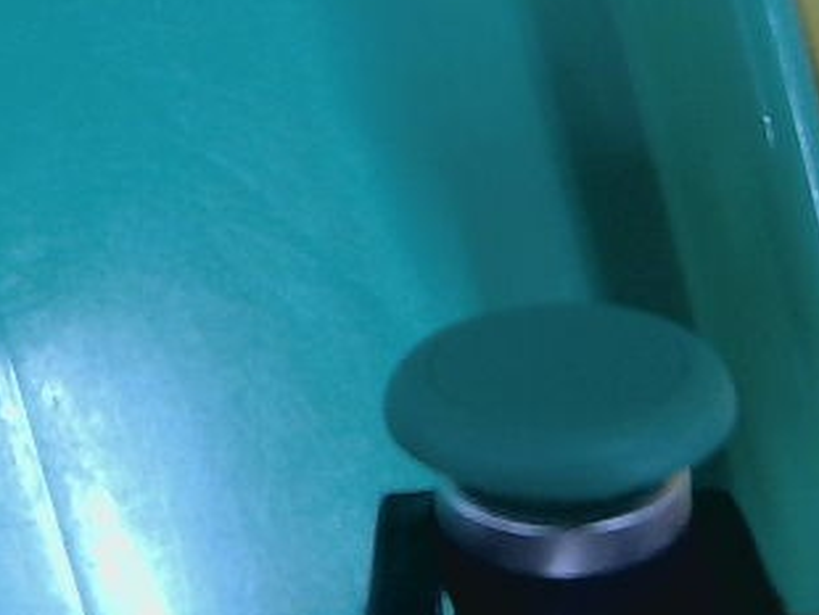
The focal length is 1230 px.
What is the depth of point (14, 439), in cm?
19.8
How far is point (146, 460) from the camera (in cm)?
19.8
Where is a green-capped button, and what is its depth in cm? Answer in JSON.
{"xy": [561, 407], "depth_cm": 13.6}
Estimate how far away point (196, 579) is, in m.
0.200
